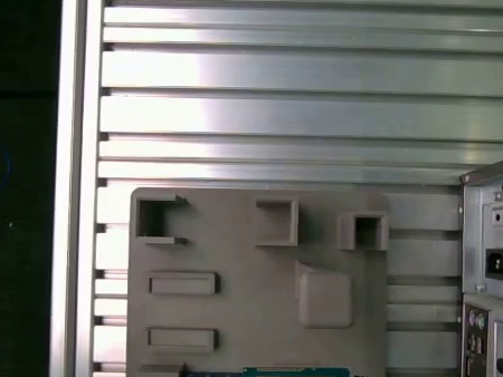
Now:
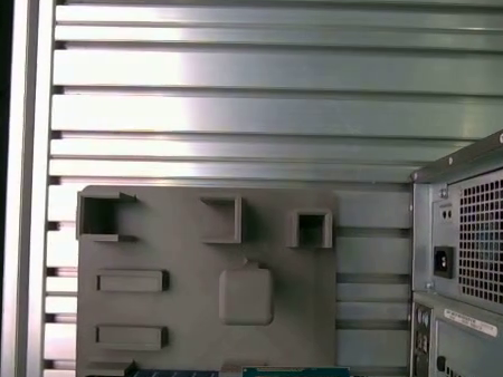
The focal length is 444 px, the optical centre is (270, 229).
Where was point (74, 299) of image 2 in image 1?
[123, 301]
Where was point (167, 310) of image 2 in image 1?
[218, 313]
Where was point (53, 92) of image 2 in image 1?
[101, 93]
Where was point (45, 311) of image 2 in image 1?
[94, 314]
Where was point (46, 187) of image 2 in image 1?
[95, 189]
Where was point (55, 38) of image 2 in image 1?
[103, 40]
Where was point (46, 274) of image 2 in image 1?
[95, 277]
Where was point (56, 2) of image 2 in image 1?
[104, 4]
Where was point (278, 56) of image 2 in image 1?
[328, 58]
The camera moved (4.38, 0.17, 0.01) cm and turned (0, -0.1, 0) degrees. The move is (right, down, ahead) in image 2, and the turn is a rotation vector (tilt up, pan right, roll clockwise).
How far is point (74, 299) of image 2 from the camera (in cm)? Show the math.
Match in image 1: (123, 301)
Lens distortion: small
Without the rotation = (123, 301) rotated by (0, 0.1, 0) degrees = (124, 301)
Disparity in x = 124 - 74 = 50 px
Pixels from centre = 124 - 270 = -146 px
Depth = (focal length · move right - pixels from centre · move ahead) / disparity = (444 · 4.38 - (-146) · 0.01) / 50 = (1944.72 - (-1.46)) / 50 = 1946.18 / 50 = 38.9 cm
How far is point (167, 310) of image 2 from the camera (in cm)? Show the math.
Match in image 1: (218, 313)
Lens distortion: small
Without the rotation = (218, 313) rotated by (0, 0.1, 0) degrees = (219, 313)
Disparity in x = 219 - 167 = 52 px
Pixels from centre = 219 - 270 = -51 px
Depth = (focal length · move right - pixels from centre · move ahead) / disparity = (444 · 4.38 - (-51) · 0.01) / 52 = (1944.72 - (-0.51)) / 52 = 1945.23 / 52 = 37.4 cm
